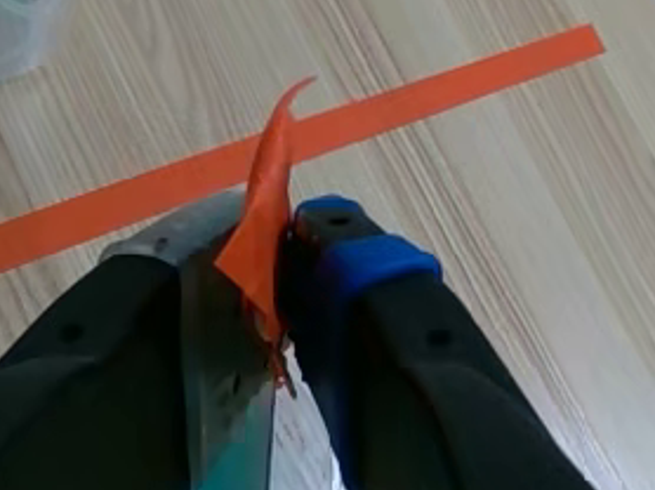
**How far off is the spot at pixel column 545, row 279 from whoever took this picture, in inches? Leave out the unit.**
18.8

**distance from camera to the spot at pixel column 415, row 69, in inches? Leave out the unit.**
19.2

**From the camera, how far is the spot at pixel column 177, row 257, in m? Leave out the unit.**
0.109

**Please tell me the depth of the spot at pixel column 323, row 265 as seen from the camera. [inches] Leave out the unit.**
4.3

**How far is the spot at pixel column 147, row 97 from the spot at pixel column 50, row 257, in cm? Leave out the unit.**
8.9

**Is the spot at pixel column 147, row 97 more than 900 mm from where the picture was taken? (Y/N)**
N

